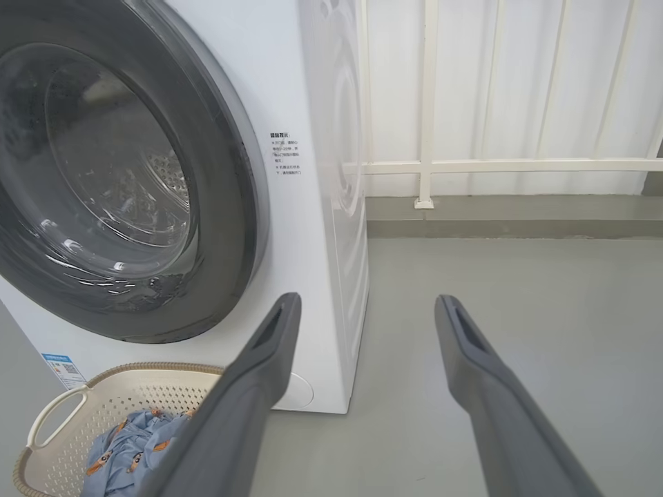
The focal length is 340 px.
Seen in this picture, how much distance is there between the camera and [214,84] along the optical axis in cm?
31.6

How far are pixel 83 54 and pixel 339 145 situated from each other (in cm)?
30.3

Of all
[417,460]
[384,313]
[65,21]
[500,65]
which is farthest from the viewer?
[500,65]

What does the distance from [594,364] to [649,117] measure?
85.5 cm

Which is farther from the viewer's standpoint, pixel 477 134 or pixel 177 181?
pixel 477 134

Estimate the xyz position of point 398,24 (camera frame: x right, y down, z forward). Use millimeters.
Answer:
(195, -658, 978)

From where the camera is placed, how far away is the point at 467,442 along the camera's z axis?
20.53 inches

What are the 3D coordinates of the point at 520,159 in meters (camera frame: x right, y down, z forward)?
(0.617, -0.294, 1.072)

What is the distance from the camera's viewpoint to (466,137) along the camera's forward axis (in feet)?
3.614

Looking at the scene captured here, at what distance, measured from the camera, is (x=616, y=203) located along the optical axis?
1.091 metres

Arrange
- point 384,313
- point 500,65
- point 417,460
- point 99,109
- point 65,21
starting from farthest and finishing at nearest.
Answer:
point 500,65 → point 384,313 → point 417,460 → point 99,109 → point 65,21

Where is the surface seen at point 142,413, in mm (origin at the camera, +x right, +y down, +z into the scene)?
(-316, 277, 590)

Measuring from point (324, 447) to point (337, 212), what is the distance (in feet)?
1.238

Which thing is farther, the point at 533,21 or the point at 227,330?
the point at 533,21

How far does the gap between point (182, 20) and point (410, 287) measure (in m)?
0.760

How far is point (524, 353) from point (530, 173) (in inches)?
30.33

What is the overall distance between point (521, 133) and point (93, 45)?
1127 millimetres

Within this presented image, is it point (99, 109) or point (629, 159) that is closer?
point (99, 109)

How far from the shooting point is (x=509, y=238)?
109.5 cm

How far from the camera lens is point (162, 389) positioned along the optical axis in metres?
0.595

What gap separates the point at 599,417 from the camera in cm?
52.2

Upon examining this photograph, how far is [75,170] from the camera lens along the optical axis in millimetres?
492

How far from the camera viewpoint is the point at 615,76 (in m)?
0.903
